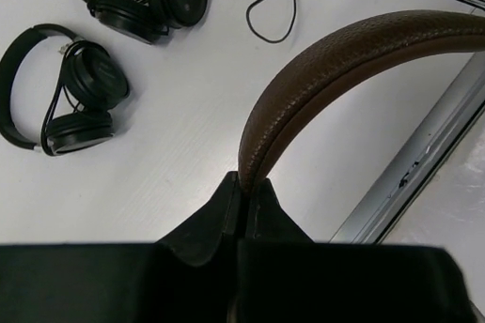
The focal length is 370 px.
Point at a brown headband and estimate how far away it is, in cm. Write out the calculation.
Pixel: (363, 49)
Edge pixels: (241, 140), (465, 14)
Apparent size = √((465 - 241)² + (140 - 14)²) = 257 px
True size ≈ 7.9 cm
Depth = focal length × true size / apparent size = 370 × 7.9 / 257 = 11.4 cm
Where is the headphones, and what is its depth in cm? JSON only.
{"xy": [175, 1], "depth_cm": 37.9}
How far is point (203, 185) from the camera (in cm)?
42.2
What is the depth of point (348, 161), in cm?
40.5
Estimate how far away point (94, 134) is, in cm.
38.6
